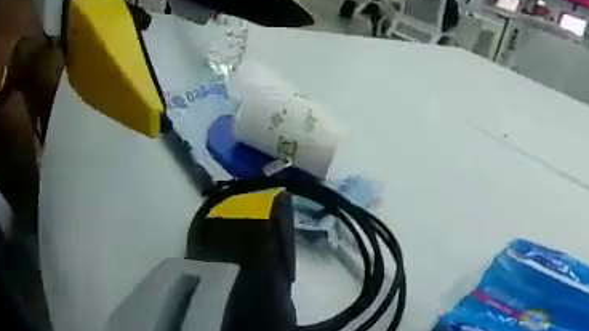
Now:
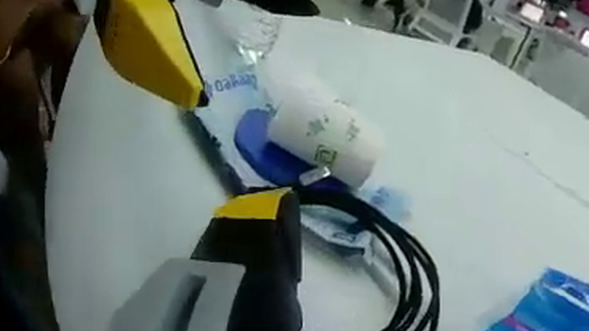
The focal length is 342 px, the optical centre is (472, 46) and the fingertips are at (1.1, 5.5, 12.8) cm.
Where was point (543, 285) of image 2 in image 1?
[508, 255]
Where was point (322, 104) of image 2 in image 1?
[281, 98]
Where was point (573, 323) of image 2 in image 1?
[549, 295]
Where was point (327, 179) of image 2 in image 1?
[289, 169]
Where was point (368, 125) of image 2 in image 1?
[327, 115]
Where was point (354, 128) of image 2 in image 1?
[311, 118]
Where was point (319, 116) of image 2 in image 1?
[278, 110]
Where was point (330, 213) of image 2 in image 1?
[297, 202]
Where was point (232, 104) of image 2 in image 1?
[204, 112]
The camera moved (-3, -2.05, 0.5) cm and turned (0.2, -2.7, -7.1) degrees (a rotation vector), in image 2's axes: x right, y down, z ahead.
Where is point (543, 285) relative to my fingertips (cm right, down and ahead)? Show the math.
Match in image 1: (508, 255)
Lens distortion: too large to triangulate
Estimated depth ≈ 17.4 cm
Right of the camera ≈ 4.5 cm
Down from the camera ≈ 15.2 cm
From the fingertips = (right, down, depth) - fingertips = (4.5, 15.2, 17.4) - (1.1, 5.5, 12.8) = (3.4, 9.7, 4.6) cm
Between the fingers? no
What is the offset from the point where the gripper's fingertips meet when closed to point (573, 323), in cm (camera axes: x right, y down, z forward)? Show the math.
Match in image 1: (549, 295)
Lens distortion: too large to triangulate
Estimated depth ≈ 15.6 cm
Right of the camera ≈ 6.4 cm
Down from the camera ≈ 17.7 cm
From the fingertips = (right, down, depth) - fingertips = (6.4, 17.7, 15.6) - (1.1, 5.5, 12.8) = (5.3, 12.2, 2.8) cm
Between the fingers? no
